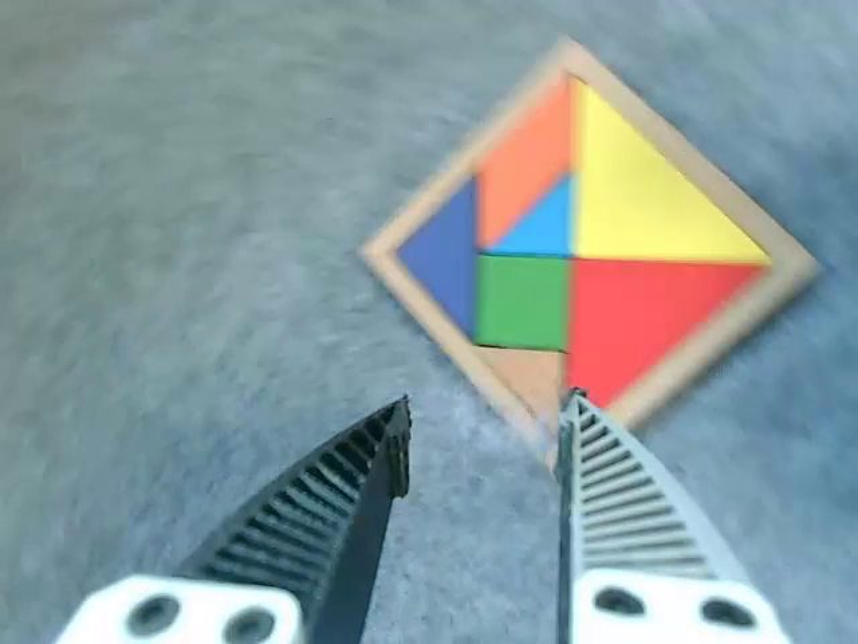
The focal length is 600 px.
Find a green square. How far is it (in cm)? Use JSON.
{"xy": [523, 291], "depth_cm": 23.7}
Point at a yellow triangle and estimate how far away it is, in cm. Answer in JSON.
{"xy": [638, 211], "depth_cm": 22.8}
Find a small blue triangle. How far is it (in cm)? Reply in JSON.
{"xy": [543, 231], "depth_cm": 23.7}
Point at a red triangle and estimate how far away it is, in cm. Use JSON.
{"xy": [633, 311], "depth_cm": 22.5}
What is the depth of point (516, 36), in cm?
25.4
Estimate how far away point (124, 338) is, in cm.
29.0
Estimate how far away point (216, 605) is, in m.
0.073
